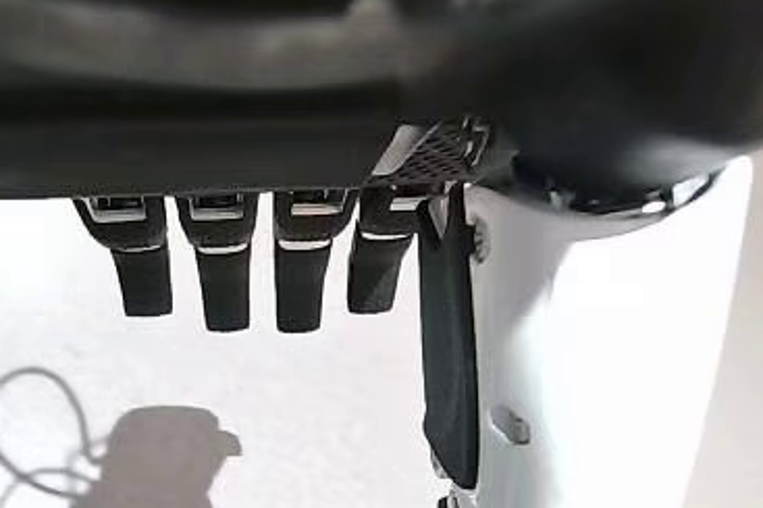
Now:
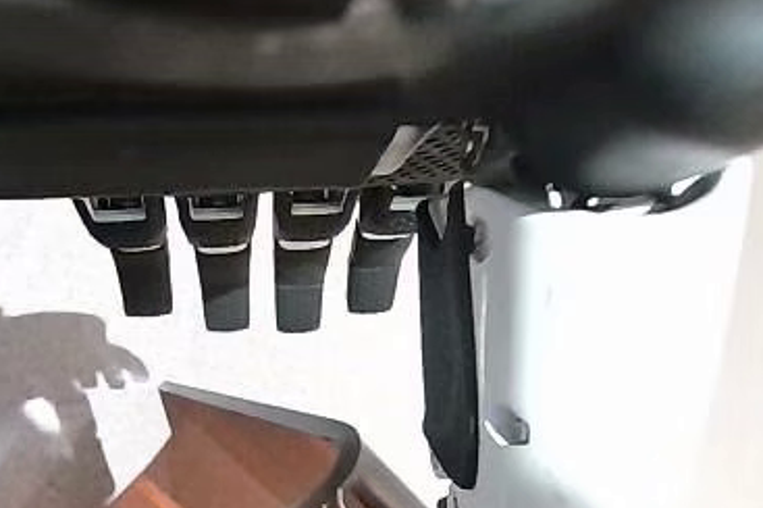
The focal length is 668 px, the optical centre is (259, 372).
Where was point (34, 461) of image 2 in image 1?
out of view
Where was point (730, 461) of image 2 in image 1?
out of view
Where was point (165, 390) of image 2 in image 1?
out of view
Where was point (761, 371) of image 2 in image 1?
out of view
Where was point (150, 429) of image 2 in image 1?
out of view
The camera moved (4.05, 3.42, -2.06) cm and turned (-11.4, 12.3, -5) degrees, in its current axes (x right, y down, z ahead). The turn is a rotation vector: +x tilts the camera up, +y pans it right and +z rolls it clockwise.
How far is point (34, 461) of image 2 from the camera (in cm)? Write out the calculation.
In image 1: out of view, so can't triangulate
Depth by eye ≈ 52.5 cm
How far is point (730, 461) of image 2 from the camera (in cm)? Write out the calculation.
In image 1: out of view, so can't triangulate
Depth by eye ≈ 110.1 cm
